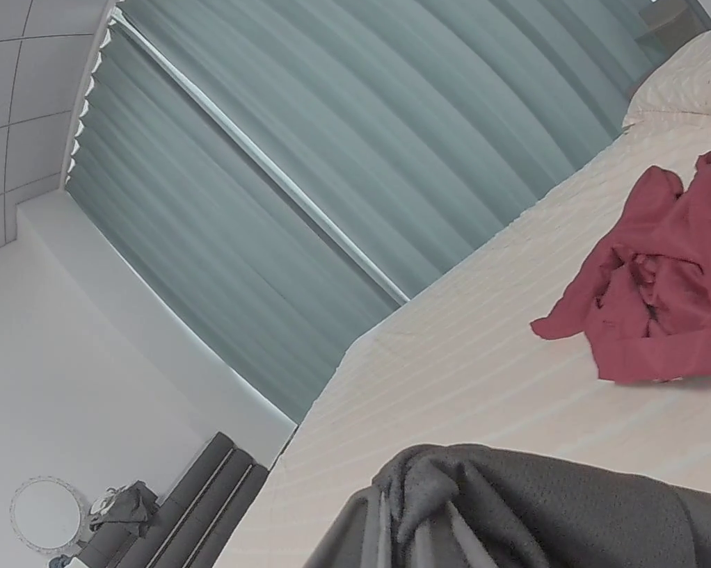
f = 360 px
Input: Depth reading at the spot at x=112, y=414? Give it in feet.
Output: 7.2 ft.
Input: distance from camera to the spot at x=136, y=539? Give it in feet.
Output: 5.4 ft.
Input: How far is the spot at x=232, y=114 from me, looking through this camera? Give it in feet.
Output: 5.9 ft.
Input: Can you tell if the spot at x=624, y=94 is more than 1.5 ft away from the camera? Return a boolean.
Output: True
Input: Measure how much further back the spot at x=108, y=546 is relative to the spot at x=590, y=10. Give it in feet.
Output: 1.6 ft.
